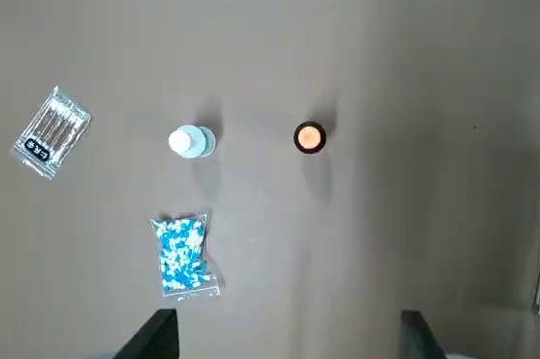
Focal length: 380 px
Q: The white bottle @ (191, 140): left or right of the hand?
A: left
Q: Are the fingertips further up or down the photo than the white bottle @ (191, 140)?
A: down
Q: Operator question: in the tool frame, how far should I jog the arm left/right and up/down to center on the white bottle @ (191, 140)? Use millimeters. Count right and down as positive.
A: (-159, -77)
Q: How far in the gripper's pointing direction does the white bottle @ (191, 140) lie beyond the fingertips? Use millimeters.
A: 360
